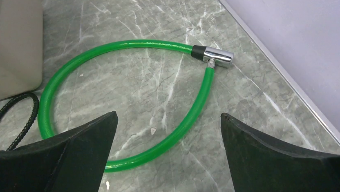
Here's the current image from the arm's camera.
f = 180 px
1. What's the depth to the metal barrel at pixel x=217, y=56? Answer in inches. Answer in JSON.
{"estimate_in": 10}
2. quick check: point x=284, y=36 or point x=130, y=101 closer to cam? Answer in JSON.
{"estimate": "point x=130, y=101"}
3. Is it the case that point x=203, y=168 is closer to the camera than point x=267, y=105? Answer in JSON.
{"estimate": true}
